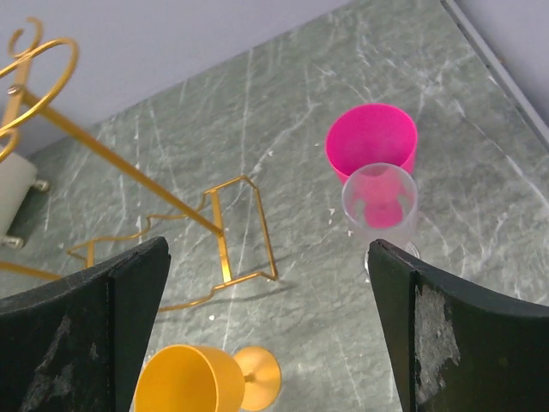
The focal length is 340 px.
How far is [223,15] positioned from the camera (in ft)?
1.934

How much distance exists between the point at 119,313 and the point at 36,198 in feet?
2.514

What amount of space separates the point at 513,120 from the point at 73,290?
1.710 feet

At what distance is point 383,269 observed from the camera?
0.412 ft

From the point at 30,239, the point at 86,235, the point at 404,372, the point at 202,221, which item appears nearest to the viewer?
the point at 404,372

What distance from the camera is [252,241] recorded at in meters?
0.500

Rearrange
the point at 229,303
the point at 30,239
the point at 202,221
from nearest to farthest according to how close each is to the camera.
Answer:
the point at 202,221 < the point at 229,303 < the point at 30,239

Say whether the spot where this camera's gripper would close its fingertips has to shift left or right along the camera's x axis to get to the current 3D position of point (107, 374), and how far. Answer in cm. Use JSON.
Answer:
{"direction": "left", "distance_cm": 4.8}

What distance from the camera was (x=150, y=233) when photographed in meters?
0.571

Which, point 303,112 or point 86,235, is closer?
point 303,112

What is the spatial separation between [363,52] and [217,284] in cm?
44.4

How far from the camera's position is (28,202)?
0.714 meters

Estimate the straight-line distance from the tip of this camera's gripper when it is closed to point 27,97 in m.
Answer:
0.210

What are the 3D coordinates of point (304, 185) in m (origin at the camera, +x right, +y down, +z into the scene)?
(0.036, -0.027, 0.507)

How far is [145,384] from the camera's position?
0.986 ft

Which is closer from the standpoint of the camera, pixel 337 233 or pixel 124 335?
pixel 124 335

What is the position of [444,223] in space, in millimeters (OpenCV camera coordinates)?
(205, 25, 420)

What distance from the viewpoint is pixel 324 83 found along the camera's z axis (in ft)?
1.860

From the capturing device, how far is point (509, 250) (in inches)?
15.17

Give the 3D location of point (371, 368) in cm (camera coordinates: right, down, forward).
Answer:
(10.4, 19.1, 38.8)

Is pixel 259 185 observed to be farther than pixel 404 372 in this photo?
Yes

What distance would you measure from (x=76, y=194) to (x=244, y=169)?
373 mm

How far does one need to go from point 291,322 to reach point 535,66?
0.467m

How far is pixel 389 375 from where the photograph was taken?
0.379 m

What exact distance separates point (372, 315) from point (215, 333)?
0.704 feet

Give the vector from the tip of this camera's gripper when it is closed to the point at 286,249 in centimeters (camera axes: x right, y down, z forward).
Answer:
(1.0, 4.8, 32.9)

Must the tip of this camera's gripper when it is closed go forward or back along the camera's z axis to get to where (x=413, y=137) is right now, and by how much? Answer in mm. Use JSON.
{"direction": "forward", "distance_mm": 160}
